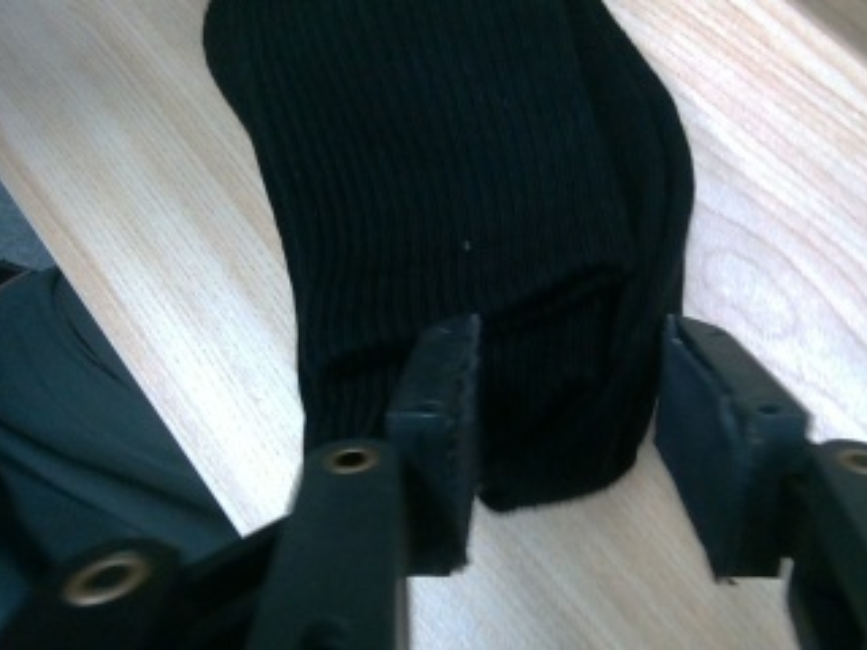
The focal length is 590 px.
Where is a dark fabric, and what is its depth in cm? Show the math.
Pixel: (461, 125)
Edges: (288, 254), (681, 254)
Size in the image = 681 - 288 = 393 px
True size ~ 8.3 cm
Distance = focal length * true size / size in the image = 590 * 8.3 / 393 = 12.5 cm
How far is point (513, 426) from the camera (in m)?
0.11
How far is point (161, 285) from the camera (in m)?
0.16
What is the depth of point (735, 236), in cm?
13.4
